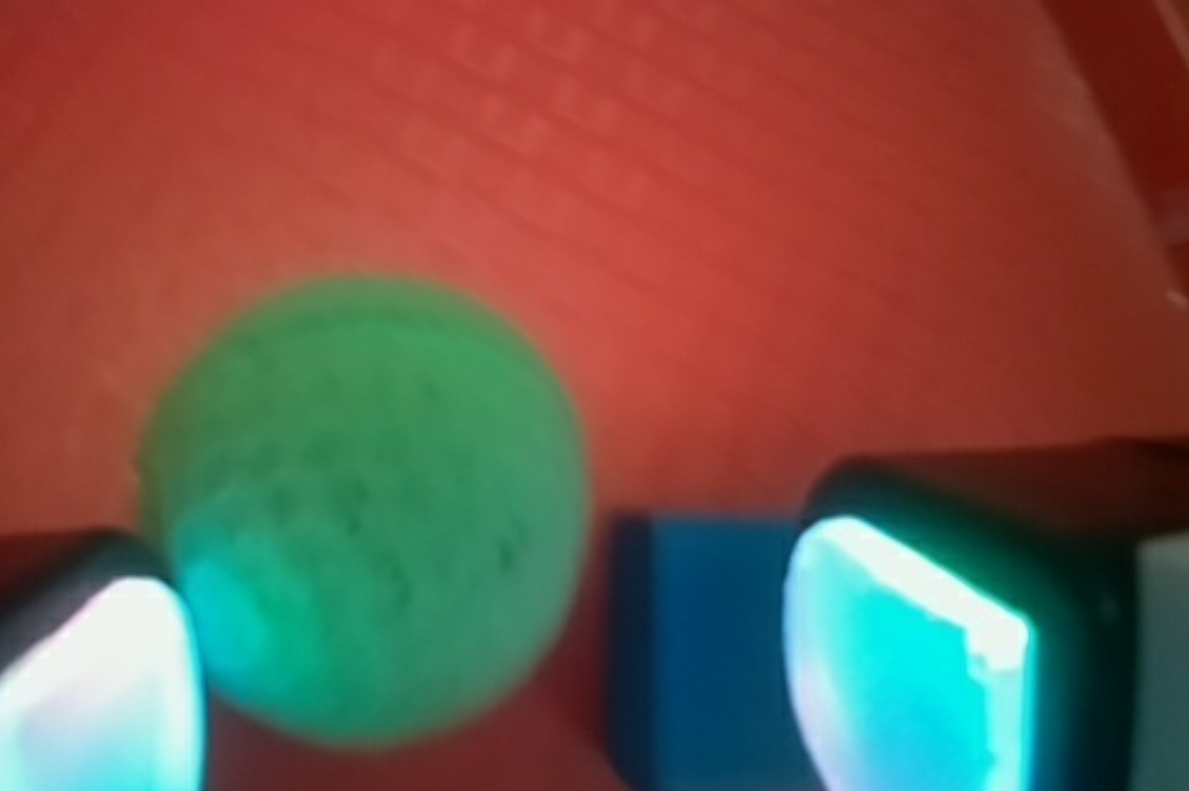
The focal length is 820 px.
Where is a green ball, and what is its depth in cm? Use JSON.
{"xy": [364, 473], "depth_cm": 6.6}
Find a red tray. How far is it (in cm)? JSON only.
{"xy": [727, 33], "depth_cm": 12.6}
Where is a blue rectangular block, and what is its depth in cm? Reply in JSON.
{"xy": [700, 703], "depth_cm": 8.4}
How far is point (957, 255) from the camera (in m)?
0.12
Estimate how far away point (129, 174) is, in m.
0.10
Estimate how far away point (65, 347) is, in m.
0.10
